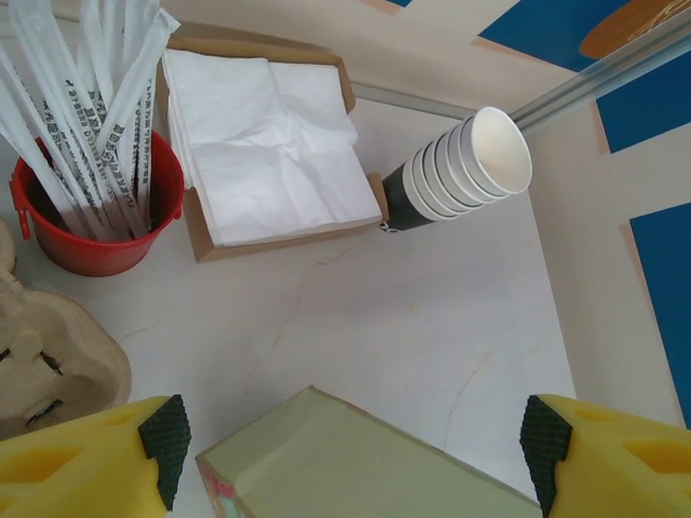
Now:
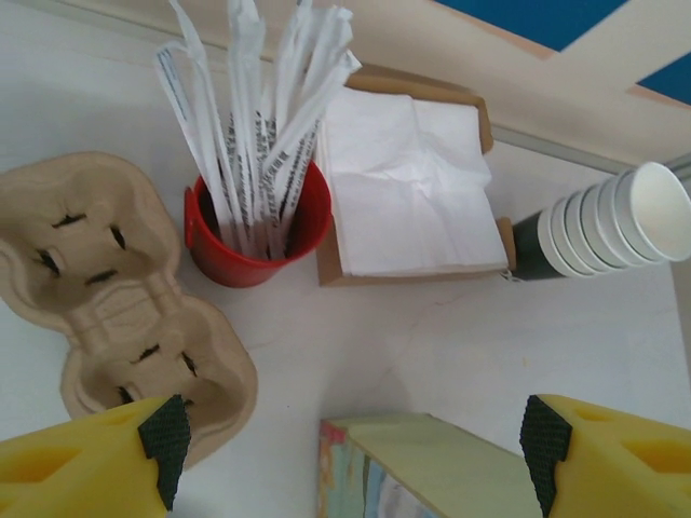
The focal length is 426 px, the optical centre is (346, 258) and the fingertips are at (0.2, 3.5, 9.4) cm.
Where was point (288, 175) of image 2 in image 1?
[132, 149]
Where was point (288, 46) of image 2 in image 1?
[91, 5]
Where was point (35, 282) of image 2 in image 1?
out of view
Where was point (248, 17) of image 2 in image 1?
out of view
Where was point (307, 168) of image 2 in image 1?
[150, 140]
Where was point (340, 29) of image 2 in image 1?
out of view
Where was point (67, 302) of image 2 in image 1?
out of view
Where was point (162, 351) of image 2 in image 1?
[15, 355]
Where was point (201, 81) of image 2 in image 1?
out of view
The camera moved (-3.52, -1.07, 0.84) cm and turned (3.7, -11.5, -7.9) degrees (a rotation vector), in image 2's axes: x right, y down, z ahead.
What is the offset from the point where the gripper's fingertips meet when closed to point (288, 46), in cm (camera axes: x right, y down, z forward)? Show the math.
In image 1: (91, 5)
Lens distortion: small
Corrected for the turn = (91, 5) rotated by (-3.7, 11.5, 7.9) degrees = (232, 36)
Shift in x = 232 - 288 = -56 px
Pixels from centre = 232 - 346 = -114 px
Depth = (focal length · move right - pixels from centre · move ahead) / shift = (426 · (-3.52) - (-114) · 0.84) / (-56) = (-1499.52 - (-95.76)) / (-56) = -1403.76 / (-56) = 25.1 cm
Right of the camera = (x - centre x) · depth / focal length = (288 - 346) · 25.1 / 426 = -3.4 cm
Down from the camera = (y - centre y) · depth / focal length = (46 - 258) · 25.1 / 426 = -12.5 cm
Offset = (right, down, depth) - fingertips = (-3.4, -12.5, 25.1) - (0.2, 3.5, 9.4) = (-3.6, -16.0, 15.7) cm
Between the fingers? no
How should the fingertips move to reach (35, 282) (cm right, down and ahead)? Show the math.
In image 1: out of view, so can't triangulate
Depth by eye ≈ 25.5 cm
Right of the camera ≈ -18.9 cm
Down from the camera ≈ 1.5 cm
Offset = (right, down, depth) - fingertips = (-18.9, 1.5, 25.5) - (0.2, 3.5, 9.4) = (-19.1, -2.0, 16.1) cm
Between the fingers? no
